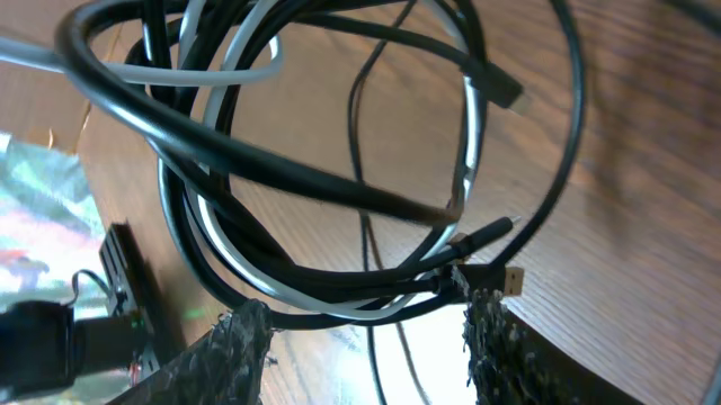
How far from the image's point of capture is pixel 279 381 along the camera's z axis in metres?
0.33

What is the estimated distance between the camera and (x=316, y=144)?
33.9cm

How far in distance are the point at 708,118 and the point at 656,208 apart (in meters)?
0.05

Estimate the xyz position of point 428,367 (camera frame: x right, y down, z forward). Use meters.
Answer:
(0.048, 0.112, 0.245)

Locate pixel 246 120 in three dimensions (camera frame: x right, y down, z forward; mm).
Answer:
(-125, -90, 411)

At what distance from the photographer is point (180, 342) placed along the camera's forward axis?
43.0cm

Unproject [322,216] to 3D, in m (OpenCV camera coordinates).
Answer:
(-0.030, 0.014, 0.322)

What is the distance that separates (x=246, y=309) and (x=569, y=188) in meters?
0.19

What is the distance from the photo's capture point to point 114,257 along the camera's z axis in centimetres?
52.8

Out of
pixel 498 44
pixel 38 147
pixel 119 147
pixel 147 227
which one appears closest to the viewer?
pixel 498 44

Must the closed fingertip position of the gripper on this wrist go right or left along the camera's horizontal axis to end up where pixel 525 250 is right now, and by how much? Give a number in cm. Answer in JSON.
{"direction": "right", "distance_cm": 10.1}

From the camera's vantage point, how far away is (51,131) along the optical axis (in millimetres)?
751

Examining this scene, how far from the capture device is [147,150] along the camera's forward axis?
22.06 inches

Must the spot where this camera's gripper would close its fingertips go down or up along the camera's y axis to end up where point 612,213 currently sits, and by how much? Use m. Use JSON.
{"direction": "up", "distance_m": 0.028}

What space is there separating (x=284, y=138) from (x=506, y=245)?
0.24 m

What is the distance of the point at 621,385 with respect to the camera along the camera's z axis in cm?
18.3

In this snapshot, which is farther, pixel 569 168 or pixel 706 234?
pixel 569 168

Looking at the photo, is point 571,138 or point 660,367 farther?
point 571,138

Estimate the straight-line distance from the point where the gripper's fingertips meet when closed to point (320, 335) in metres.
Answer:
0.23

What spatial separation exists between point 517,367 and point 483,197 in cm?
18.3

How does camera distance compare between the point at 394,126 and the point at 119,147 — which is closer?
the point at 394,126

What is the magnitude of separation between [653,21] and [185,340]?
0.50 m

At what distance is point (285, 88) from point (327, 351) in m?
0.26

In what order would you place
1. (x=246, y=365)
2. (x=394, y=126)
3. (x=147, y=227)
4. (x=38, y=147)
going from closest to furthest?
(x=246, y=365) < (x=394, y=126) < (x=147, y=227) < (x=38, y=147)

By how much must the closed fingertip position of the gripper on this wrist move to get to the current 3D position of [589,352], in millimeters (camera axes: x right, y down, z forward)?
(124, 46, 98)

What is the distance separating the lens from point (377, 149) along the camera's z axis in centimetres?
29.5

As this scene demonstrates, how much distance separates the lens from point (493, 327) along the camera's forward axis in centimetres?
7.7
